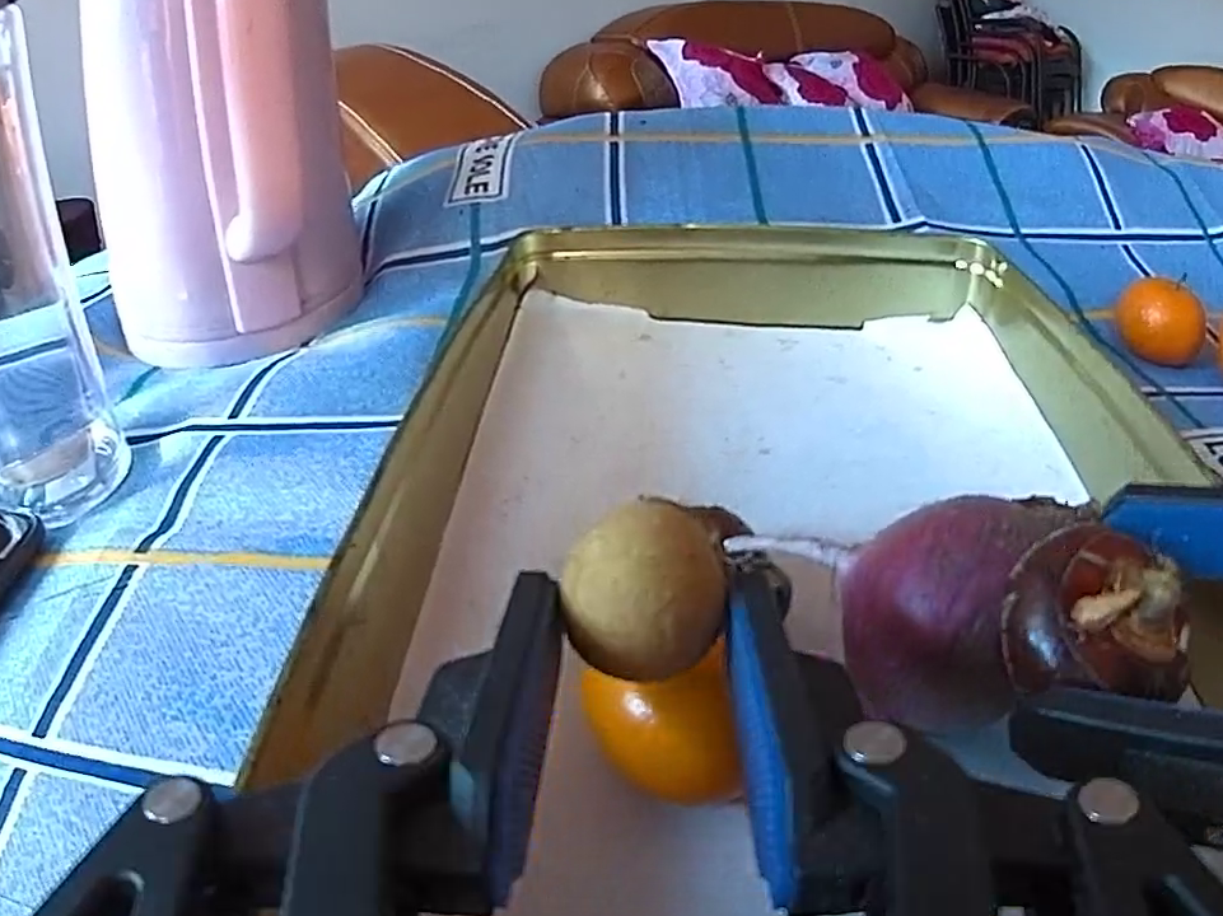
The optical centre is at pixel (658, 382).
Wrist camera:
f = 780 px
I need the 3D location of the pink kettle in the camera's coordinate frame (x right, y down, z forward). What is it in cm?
(-16.7, -14.4, 24.1)

